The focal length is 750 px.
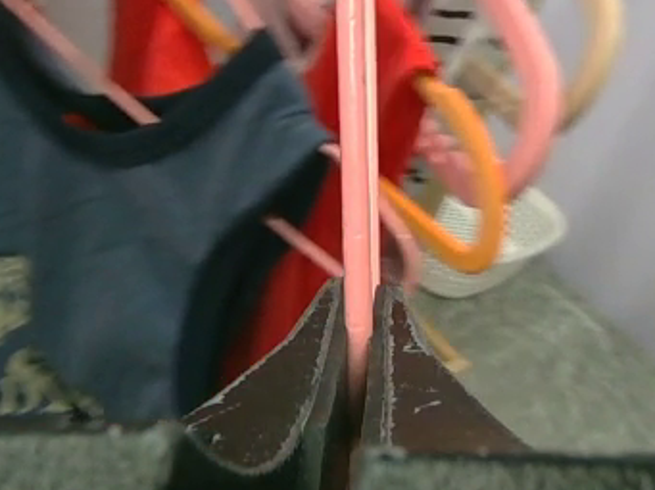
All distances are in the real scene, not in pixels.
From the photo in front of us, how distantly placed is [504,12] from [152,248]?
181 mm

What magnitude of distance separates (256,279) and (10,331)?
0.196 meters

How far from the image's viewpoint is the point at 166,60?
0.463 meters

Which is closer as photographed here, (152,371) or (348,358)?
(348,358)

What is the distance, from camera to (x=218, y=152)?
292mm

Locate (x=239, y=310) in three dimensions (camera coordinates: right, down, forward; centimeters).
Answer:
(-3.9, 2.9, 34.9)

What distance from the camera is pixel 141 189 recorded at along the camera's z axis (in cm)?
32.9

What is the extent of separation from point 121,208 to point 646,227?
0.762 metres

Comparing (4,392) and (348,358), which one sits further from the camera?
(4,392)

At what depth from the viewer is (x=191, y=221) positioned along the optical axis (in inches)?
12.12

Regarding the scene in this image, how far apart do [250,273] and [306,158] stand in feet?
0.238

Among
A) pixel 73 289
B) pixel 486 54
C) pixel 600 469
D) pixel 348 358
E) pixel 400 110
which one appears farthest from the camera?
pixel 486 54

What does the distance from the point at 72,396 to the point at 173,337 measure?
0.145 meters

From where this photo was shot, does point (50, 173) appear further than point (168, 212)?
Yes

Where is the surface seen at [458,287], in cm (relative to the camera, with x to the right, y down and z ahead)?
(15.4, 4.9, 87.5)

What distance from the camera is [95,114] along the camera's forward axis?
1.203 ft

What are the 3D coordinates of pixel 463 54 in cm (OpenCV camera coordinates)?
(7.9, -11.1, 42.8)

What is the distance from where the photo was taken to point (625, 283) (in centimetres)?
96.2

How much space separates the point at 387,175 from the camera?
0.333 meters

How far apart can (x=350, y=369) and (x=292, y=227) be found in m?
0.202

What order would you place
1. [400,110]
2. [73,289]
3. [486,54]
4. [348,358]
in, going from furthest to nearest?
1. [486,54]
2. [73,289]
3. [400,110]
4. [348,358]

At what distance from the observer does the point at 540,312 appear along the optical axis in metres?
0.928

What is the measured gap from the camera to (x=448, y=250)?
30.3 centimetres
